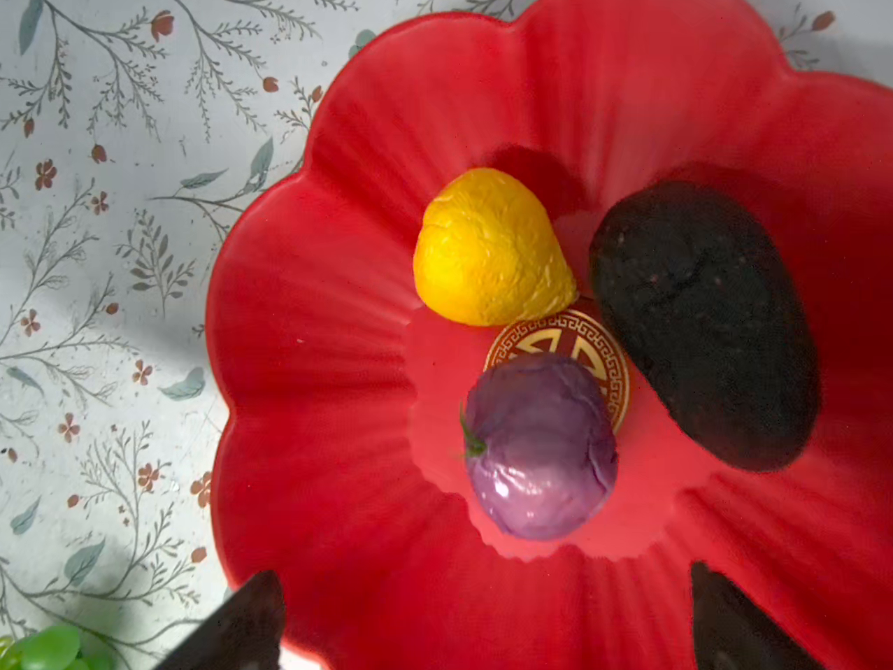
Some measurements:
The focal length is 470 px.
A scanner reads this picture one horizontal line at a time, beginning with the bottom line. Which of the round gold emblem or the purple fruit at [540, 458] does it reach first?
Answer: the purple fruit
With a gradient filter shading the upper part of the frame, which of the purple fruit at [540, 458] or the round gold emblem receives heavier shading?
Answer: the round gold emblem
